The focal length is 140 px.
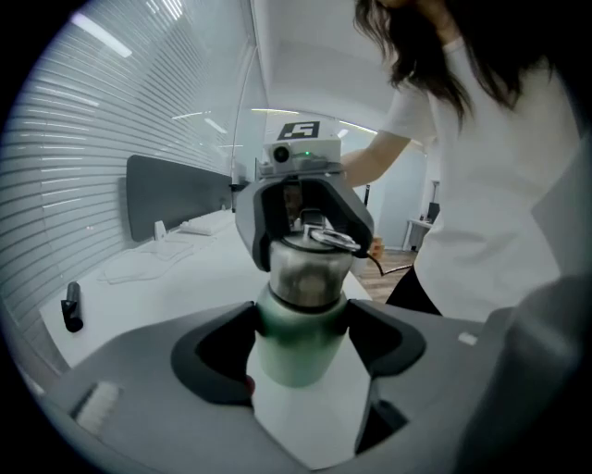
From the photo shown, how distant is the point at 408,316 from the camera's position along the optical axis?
0.062 m

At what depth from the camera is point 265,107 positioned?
1631 millimetres

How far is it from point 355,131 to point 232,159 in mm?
2208

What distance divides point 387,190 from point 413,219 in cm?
90.6

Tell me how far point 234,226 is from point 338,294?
22.48 inches

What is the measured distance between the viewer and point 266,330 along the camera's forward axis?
88mm

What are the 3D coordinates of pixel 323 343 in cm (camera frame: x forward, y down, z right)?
(8.6, 7.9, 1.8)

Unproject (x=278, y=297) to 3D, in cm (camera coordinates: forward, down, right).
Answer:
(8.8, 4.1, -1.3)

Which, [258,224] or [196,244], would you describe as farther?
[196,244]

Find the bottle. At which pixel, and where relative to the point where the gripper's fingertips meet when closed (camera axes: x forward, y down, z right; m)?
(297, 356), offset (-0.024, 0.038, -0.008)

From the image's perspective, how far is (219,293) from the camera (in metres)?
0.200

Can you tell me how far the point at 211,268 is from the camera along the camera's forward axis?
0.261 meters

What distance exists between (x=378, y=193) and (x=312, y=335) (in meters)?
2.816

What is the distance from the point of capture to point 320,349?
3.40 inches

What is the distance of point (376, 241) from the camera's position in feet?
6.944

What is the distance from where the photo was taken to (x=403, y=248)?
2.647m

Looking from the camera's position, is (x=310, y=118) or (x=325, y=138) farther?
(x=310, y=118)

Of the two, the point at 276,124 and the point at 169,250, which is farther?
the point at 276,124
